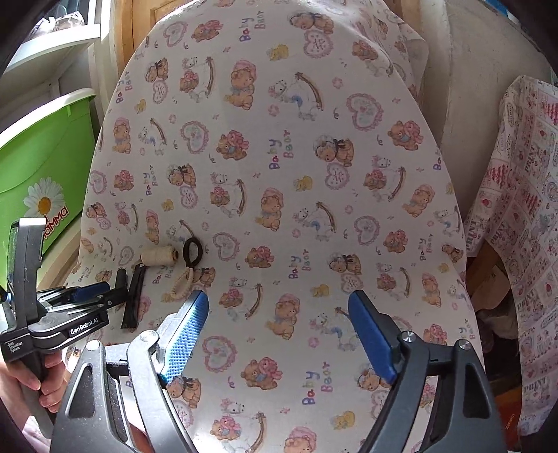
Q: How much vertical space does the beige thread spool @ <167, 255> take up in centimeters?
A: 2.2 centimeters
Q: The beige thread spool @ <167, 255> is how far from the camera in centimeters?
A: 23.8 centimeters
